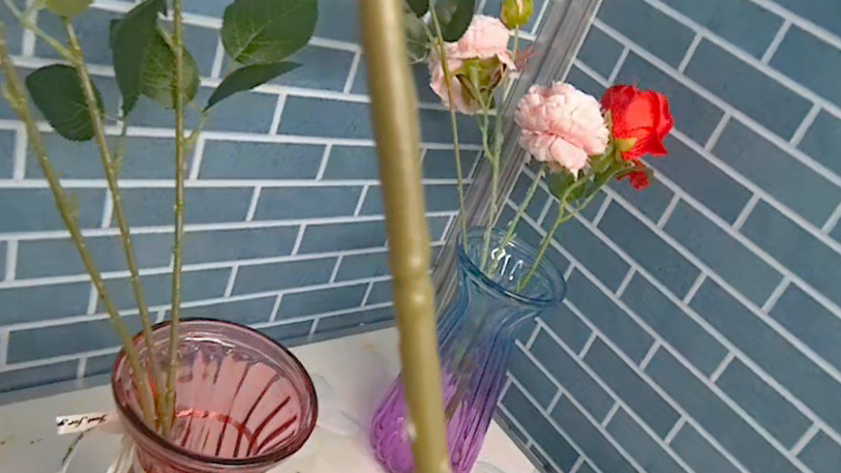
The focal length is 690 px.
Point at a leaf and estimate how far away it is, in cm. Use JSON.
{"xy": [269, 20], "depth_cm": 37.3}
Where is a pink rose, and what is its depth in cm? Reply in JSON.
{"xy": [566, 132], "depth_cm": 56.2}
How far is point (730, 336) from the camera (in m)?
0.667
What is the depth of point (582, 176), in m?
0.608
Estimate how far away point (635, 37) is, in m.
0.697
